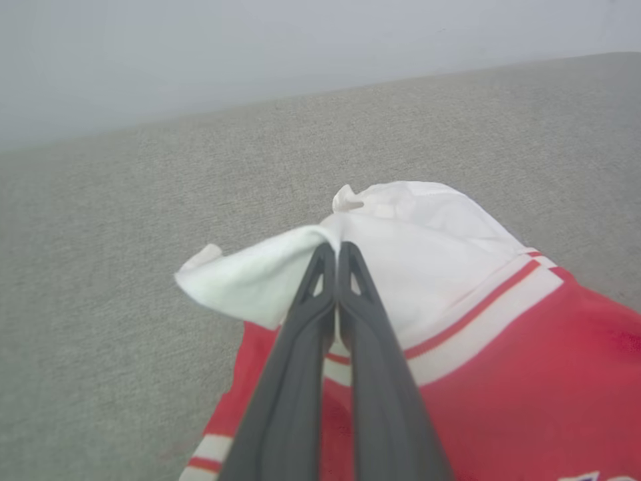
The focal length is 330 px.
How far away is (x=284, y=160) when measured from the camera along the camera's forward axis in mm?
264

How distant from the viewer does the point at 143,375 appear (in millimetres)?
174

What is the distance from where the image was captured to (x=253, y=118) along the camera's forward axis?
30.4 cm

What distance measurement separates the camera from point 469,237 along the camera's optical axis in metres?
0.202

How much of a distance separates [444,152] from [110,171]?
0.894 feet

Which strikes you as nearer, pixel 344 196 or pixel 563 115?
pixel 344 196

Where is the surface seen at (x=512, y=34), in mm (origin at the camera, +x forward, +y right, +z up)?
(501, 322, 348)

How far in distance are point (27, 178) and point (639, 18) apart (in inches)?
38.70

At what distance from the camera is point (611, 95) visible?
1.063ft

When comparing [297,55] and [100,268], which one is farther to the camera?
[297,55]

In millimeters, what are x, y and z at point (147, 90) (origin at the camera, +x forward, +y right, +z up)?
(423, -221, 192)

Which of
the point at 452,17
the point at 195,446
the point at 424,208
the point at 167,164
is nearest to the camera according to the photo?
the point at 195,446

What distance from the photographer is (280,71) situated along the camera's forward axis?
1.473ft

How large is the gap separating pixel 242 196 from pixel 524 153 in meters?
0.236

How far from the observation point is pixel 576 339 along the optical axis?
0.168 metres

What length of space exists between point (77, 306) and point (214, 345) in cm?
8.7

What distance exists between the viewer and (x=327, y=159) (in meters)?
0.263

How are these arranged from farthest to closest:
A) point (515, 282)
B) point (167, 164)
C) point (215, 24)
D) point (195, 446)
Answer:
point (215, 24), point (167, 164), point (515, 282), point (195, 446)

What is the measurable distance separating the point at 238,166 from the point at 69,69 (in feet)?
0.949

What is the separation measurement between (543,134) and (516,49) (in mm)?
372

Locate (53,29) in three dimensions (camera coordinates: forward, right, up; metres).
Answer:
(0.343, -0.283, 0.224)

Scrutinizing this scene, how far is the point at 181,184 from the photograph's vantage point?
0.830 feet

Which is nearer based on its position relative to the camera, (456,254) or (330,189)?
(456,254)
